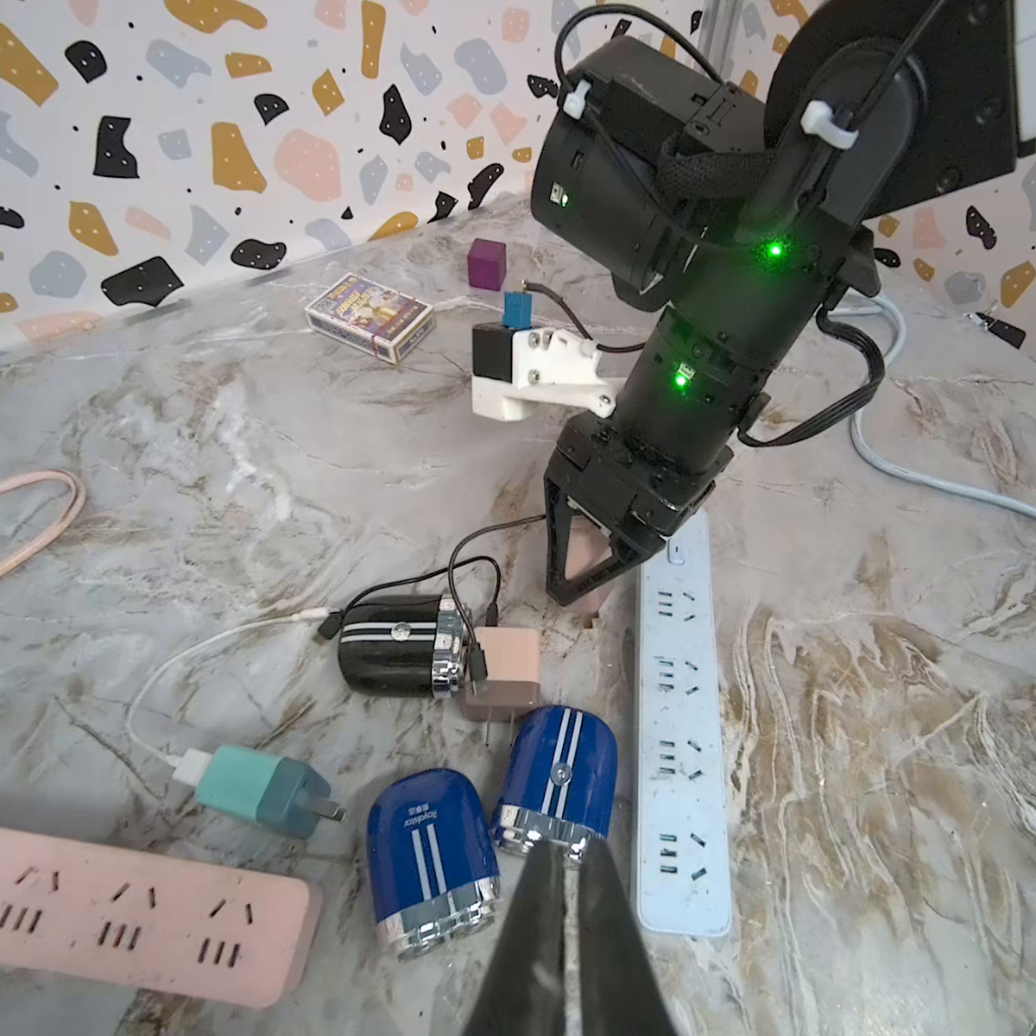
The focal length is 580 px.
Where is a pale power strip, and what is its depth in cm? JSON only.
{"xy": [683, 743], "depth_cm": 30.2}
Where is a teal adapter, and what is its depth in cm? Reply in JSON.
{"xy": [257, 789], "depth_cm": 26.3}
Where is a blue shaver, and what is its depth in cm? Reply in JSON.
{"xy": [558, 789], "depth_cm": 28.1}
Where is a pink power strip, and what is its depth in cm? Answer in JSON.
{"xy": [25, 897], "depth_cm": 24.1}
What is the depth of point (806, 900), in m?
0.292
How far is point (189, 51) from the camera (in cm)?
42.6
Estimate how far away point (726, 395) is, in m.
0.249
